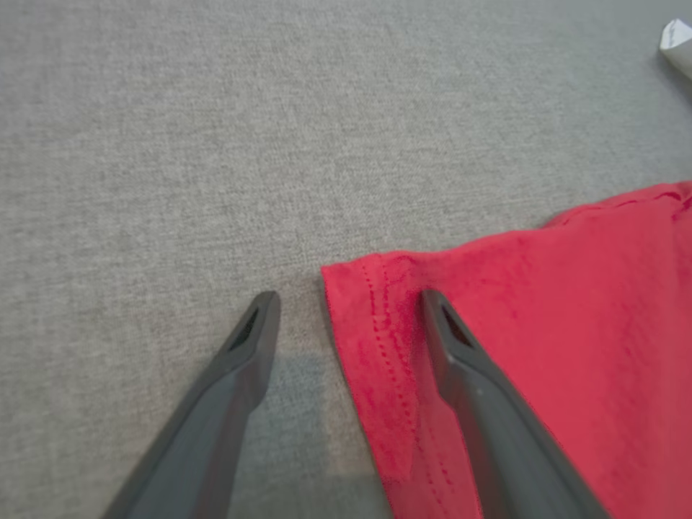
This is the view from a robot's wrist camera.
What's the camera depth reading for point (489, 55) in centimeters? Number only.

17.2

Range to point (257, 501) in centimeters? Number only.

8.2

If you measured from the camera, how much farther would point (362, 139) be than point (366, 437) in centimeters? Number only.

3.6

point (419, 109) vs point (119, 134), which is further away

point (419, 109)

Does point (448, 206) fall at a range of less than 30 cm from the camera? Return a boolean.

True

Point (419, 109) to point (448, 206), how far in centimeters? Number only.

4.4

